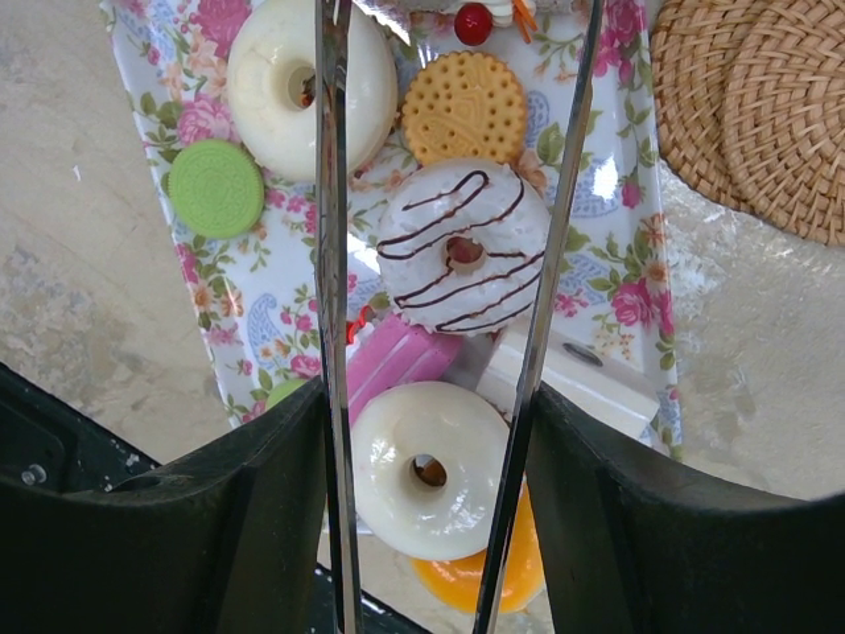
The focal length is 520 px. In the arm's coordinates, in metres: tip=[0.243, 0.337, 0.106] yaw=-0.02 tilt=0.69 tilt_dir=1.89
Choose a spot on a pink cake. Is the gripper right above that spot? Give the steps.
Pink cake: at (400, 353)
Where the gripper would land: (468, 339)
Gap right in the picture ≈ -0.029 m
Gap up in the picture ≈ -0.009 m
Picture right, in the arm's axes = (cos(yaw), sin(yaw)) = (cos(-0.02), sin(-0.02)) = (1.000, -0.020)
Picture up, in the arm's axes = (-sin(yaw), cos(yaw)) = (0.020, 1.000)
Move = gap right * picture right + gap up * picture up = -0.029 * (1.000, -0.020) + (-0.009) * (0.020, 1.000) = (-0.029, -0.008) m
New position = tip + move = (0.243, 0.337) + (-0.029, -0.008) = (0.214, 0.329) m
Distance to move = sqrt((-0.029)^2 + (-0.008)^2) = 0.030 m
Lined up (within 0.02 m)? 0.030 >= 0.02, so no
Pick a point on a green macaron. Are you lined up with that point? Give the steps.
Green macaron: at (215, 185)
Where the gripper would land: (468, 339)
Gap right in the picture ≈ -0.119 m
Gap up in the picture ≈ 0.060 m
Picture right, in the arm's axes = (cos(yaw), sin(yaw)) = (cos(-0.02), sin(-0.02)) = (1.000, -0.020)
Picture up, in the arm's axes = (-sin(yaw), cos(yaw)) = (0.020, 1.000)
Move = gap right * picture right + gap up * picture up = -0.119 * (1.000, -0.020) + 0.060 * (0.020, 1.000) = (-0.118, 0.062) m
New position = tip + move = (0.243, 0.337) + (-0.118, 0.062) = (0.125, 0.399) m
Distance to move = sqrt((-0.118)^2 + 0.062^2) = 0.133 m
Lined up (within 0.02 m)? 0.133 >= 0.02, so no
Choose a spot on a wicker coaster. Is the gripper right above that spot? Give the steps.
Wicker coaster: at (784, 93)
Where the gripper would land: (468, 339)
Gap right in the picture ≈ 0.103 m
Gap up in the picture ≈ 0.087 m
Picture right, in the arm's axes = (cos(yaw), sin(yaw)) = (cos(-0.02), sin(-0.02)) = (1.000, -0.020)
Picture up, in the arm's axes = (-sin(yaw), cos(yaw)) = (0.020, 1.000)
Move = gap right * picture right + gap up * picture up = 0.103 * (1.000, -0.020) + 0.087 * (0.020, 1.000) = (0.105, 0.085) m
New position = tip + move = (0.243, 0.337) + (0.105, 0.085) = (0.348, 0.422) m
Distance to move = sqrt(0.105^2 + 0.085^2) = 0.135 m
Lined up (within 0.02 m)? 0.135 >= 0.02, so no
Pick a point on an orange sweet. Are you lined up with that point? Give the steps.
Orange sweet: at (453, 581)
Where the gripper would land: (468, 339)
Gap right in the picture ≈ -0.003 m
Gap up in the picture ≈ -0.103 m
Picture right, in the arm's axes = (cos(yaw), sin(yaw)) = (cos(-0.02), sin(-0.02)) = (1.000, -0.020)
Picture up, in the arm's axes = (-sin(yaw), cos(yaw)) = (0.020, 1.000)
Move = gap right * picture right + gap up * picture up = -0.003 * (1.000, -0.020) + (-0.103) * (0.020, 1.000) = (-0.005, -0.103) m
New position = tip + move = (0.243, 0.337) + (-0.005, -0.103) = (0.238, 0.234) m
Distance to move = sqrt((-0.005)^2 + (-0.103)^2) = 0.103 m
Lined up (within 0.02 m)? 0.103 >= 0.02, so no
